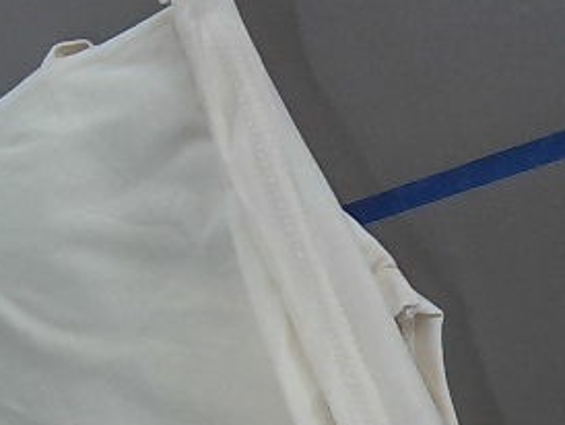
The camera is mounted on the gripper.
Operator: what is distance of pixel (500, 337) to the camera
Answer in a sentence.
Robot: The camera is 342mm from pixel (500, 337).
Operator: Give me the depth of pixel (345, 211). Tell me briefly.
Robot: Depth: 371mm.
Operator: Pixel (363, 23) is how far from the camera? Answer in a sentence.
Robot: The camera is 373mm from pixel (363, 23).
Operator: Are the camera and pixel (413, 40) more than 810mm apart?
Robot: no
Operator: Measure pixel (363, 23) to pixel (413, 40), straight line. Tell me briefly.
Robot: Looks like 22mm.
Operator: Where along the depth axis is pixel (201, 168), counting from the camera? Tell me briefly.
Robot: Estimated at 379mm.
